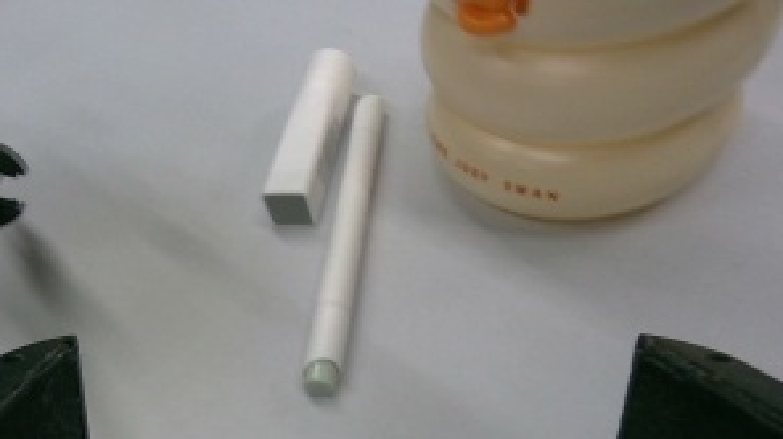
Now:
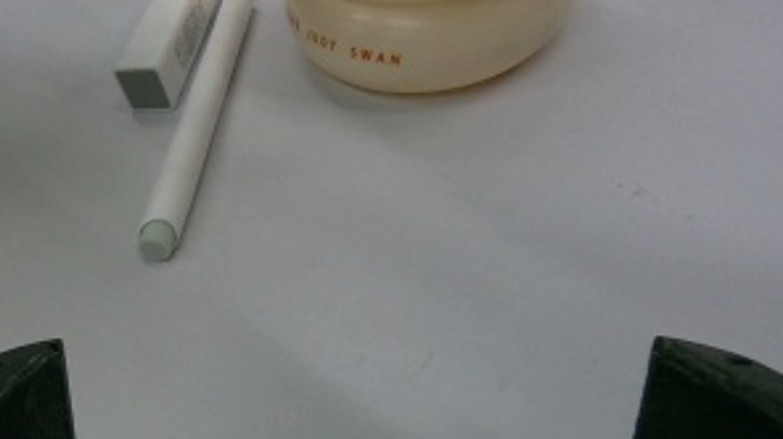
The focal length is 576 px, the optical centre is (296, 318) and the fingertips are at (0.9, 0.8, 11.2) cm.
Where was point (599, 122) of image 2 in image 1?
[770, 257]
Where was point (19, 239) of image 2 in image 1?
[180, 362]
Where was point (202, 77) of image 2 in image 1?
[347, 199]
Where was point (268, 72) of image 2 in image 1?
[408, 186]
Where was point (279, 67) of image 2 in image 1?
[417, 180]
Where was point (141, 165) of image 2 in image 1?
[290, 286]
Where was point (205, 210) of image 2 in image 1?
[361, 342]
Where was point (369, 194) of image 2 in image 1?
[528, 331]
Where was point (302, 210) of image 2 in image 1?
[461, 346]
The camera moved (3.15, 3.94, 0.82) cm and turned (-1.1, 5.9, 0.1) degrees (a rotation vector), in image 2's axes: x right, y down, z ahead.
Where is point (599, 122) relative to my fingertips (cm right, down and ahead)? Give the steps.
Same point in image 1: (770, 257)
Lens distortion: small
With the camera's turn undone = (770, 257) rotated by (1.1, -5.9, -0.1) degrees = (679, 250)
Shift in y = 250 - 122 = 128 px
Pixels from centre = 250 - 318 = -68 px
Depth = (focal length × move down - pixels from centre × move ahead) / shift = (576 × 3.94 - (-68) × 0.82) / 128 = (2269.44 - (-55.76)) / 128 = 2325.2 / 128 = 18.2 cm
Right of the camera ≈ 9.7 cm
Down from the camera ≈ -6.3 cm
Offset = (right, down, depth) - fingertips = (9.7, -6.3, 18.2) - (0.9, 0.8, 11.2) = (8.8, -7.1, 7.0) cm
Between the fingers? no
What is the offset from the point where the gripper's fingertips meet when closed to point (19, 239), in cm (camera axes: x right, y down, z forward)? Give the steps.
Same point in image 1: (180, 362)
Lens distortion: small
With the camera's turn undone = (180, 362) rotated by (1.1, -5.9, -0.1) degrees = (117, 352)
Shift in y = 352 - 239 = 113 px
Pixels from centre = 352 - 318 = 34 px
Depth = (focal length × move down - pixels from centre × move ahead) / shift = (576 × 3.94 - 34 × 0.82) / 113 = (2269.44 - 27.88) / 113 = 2241.56 / 113 = 19.8 cm
Right of the camera = (x - centre x) × depth / focal length = (19 - 296) × 19.8 / 576 = -9.5 cm
Down from the camera = (y - centre y) × depth / focal length = (239 - 318) × 19.8 / 576 = -2.7 cm
Offset = (right, down, depth) - fingertips = (-9.5, -2.7, 19.8) - (0.9, 0.8, 11.2) = (-10.4, -3.5, 8.6) cm
Between the fingers? no
